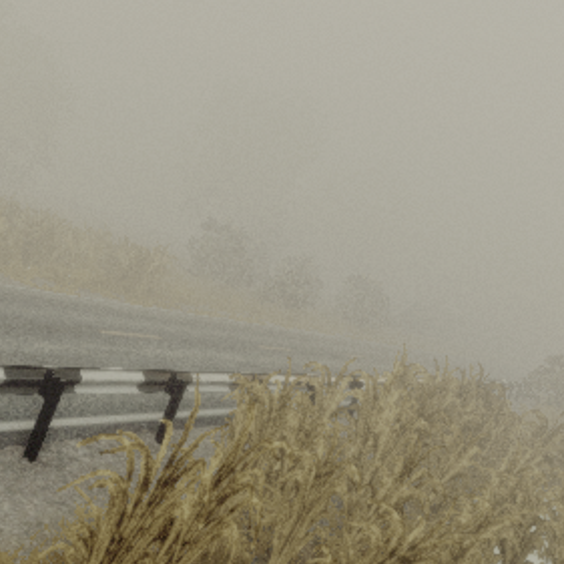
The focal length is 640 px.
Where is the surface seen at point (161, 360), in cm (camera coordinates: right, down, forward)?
(-216, 143, 1284)

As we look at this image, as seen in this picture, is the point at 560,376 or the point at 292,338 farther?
the point at 560,376

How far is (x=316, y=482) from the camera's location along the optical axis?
21.4 ft

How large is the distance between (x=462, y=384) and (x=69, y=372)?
343 inches

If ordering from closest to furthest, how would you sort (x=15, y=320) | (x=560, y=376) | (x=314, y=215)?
(x=15, y=320)
(x=560, y=376)
(x=314, y=215)

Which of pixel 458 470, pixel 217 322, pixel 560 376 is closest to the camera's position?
pixel 458 470

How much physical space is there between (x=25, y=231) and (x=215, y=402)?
13923 millimetres

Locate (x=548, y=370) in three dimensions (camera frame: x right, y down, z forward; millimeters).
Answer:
(13716, 4440, 31442)

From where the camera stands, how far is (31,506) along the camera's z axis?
21.1 feet

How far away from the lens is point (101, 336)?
1310 cm

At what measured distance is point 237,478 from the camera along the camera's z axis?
482 centimetres

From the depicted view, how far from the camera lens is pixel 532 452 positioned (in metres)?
12.7

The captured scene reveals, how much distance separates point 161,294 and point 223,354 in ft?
34.5

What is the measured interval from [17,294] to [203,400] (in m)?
5.87

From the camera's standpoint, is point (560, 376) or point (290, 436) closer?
point (290, 436)

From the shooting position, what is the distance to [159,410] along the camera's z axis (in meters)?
9.99

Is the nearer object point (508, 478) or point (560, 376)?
point (508, 478)

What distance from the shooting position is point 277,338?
71.4ft
